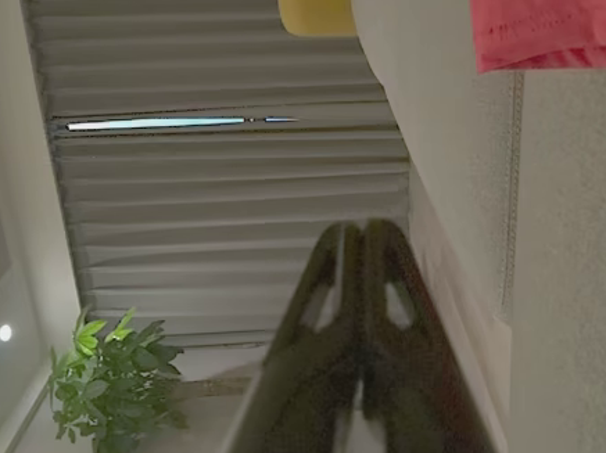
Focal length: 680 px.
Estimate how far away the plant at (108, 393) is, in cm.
339.0
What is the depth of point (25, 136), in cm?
376.8
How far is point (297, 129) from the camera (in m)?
3.873
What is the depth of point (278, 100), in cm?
380.7
